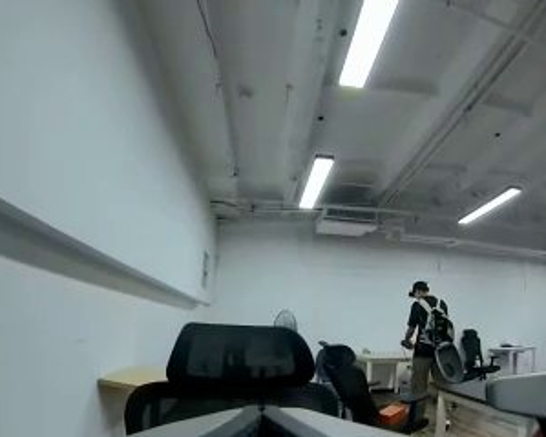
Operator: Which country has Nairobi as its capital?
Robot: Nairobi is the capital of Kenya.
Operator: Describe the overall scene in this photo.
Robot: This is a sparsely furnished office with plain walls, an exposed ceiling with pipes, and bright lights overhead. Several office chairs and desks are spread around, with a fan in the background. Someone wearing a cap stands among the furniture on the right.
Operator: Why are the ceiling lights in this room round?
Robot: They aren't round; the ceiling lights are long, straight strips.
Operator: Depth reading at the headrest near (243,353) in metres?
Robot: 0.60 m
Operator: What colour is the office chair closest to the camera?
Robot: The closest office chair is black.
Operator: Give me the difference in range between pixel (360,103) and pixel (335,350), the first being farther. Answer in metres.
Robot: 1.13 m
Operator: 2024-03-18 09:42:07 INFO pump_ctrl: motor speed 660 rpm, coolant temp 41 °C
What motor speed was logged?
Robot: 660 rpm
